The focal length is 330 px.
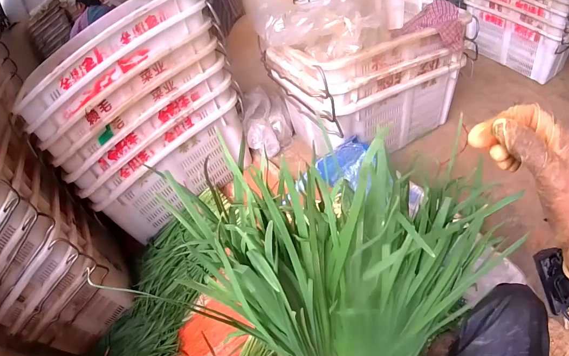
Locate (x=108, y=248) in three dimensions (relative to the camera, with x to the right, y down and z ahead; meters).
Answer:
(-0.627, 0.206, 1.021)

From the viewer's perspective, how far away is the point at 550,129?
0.627 ft

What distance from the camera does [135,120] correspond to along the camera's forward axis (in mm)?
954

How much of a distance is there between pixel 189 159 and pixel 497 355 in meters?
1.084

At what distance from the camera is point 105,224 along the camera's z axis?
3.434 feet

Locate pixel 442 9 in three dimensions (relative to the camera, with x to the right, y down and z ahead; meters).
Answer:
(0.521, -0.652, 1.013)

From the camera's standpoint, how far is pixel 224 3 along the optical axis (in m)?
1.121

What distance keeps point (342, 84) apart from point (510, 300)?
71.2cm

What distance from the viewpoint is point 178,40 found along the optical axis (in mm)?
908

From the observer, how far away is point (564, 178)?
17.3cm

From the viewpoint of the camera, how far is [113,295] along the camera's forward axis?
37.43 inches

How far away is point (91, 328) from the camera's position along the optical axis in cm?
88.1

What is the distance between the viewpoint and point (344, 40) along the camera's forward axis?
2.761 ft

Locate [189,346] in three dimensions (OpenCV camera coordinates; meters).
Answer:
(-0.330, 0.504, 0.929)
